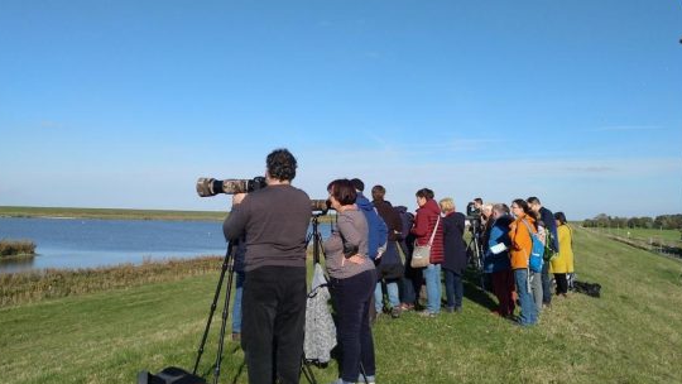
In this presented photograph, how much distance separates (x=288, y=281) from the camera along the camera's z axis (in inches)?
182

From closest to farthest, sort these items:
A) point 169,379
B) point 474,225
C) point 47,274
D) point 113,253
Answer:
1. point 169,379
2. point 474,225
3. point 47,274
4. point 113,253

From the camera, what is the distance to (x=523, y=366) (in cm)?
746

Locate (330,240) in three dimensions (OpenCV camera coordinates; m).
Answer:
(-0.11, 0.50, 5.84)

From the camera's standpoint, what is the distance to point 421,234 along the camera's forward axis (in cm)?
944

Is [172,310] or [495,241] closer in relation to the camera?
[495,241]

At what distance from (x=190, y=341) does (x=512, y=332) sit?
491 centimetres

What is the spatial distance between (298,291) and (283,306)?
17 cm

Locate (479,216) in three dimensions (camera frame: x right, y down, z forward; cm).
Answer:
(339, 61, 1395)

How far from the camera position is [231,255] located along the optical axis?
571 centimetres

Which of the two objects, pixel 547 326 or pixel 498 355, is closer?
pixel 498 355

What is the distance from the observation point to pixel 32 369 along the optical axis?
1007cm

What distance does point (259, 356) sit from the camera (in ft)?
15.0

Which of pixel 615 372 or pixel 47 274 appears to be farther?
pixel 47 274

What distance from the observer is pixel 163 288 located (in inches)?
932

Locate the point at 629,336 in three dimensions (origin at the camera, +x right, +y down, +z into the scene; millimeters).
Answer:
(5853, 2934, 11558)

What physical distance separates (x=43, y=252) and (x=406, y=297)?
51.6 m

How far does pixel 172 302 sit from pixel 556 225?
43.0 ft

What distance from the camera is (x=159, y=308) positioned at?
1839 centimetres

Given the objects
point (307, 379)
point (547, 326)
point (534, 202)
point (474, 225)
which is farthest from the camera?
point (474, 225)

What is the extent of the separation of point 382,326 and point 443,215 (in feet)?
8.78

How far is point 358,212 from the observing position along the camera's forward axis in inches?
228

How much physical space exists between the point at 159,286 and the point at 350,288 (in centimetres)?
2077
